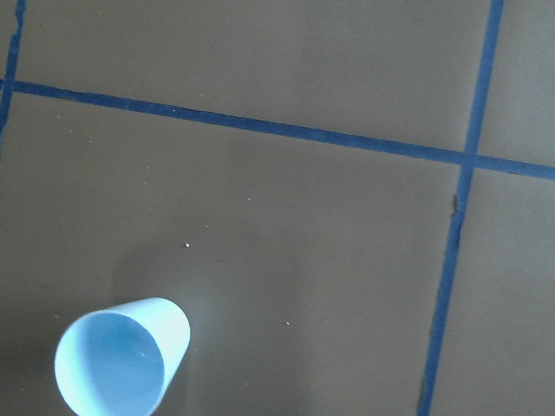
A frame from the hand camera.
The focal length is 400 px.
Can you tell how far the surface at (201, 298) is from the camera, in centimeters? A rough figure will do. 34 cm from the camera.
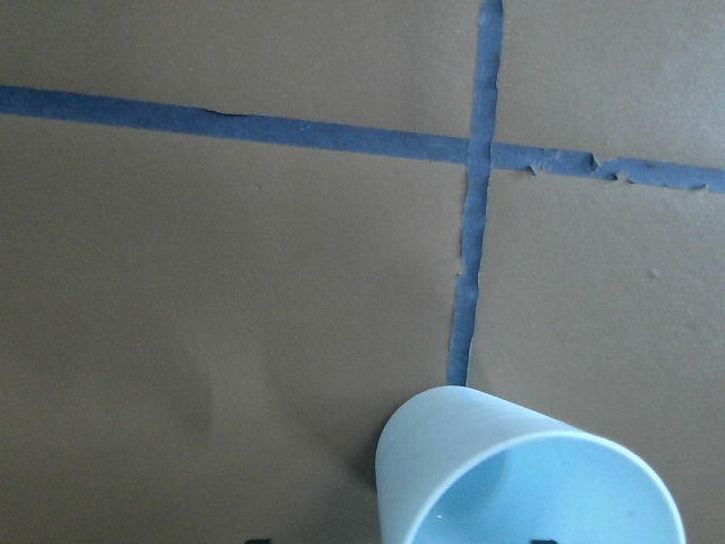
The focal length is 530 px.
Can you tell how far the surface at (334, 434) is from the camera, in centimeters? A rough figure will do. 20 cm from the camera.
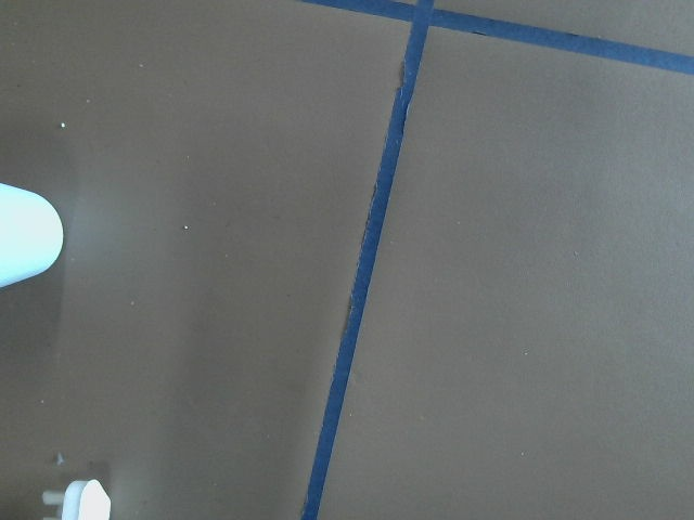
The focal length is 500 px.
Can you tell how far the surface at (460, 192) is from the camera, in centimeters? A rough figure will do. 31 cm from the camera.
